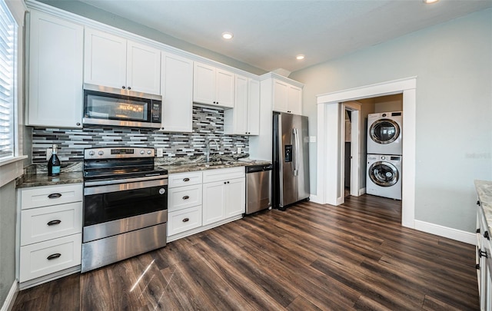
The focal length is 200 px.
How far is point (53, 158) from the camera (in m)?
1.989
